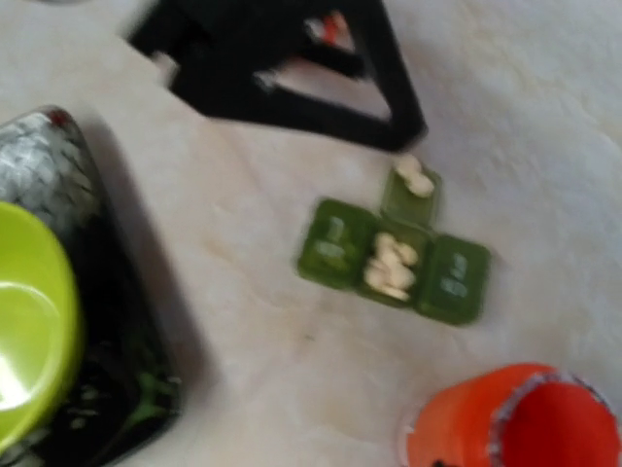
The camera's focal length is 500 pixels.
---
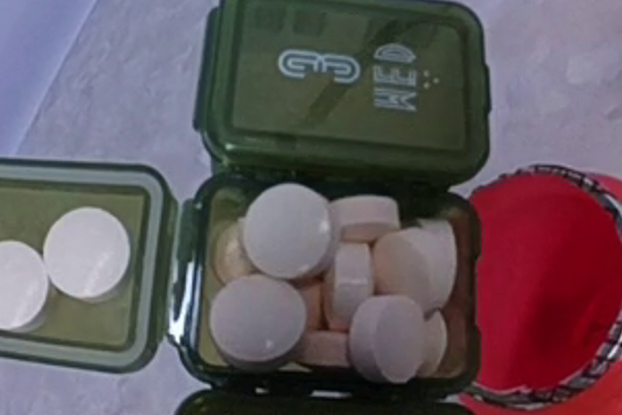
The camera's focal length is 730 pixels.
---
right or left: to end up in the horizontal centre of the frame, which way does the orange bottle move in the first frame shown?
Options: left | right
left
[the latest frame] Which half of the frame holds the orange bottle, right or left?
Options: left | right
right
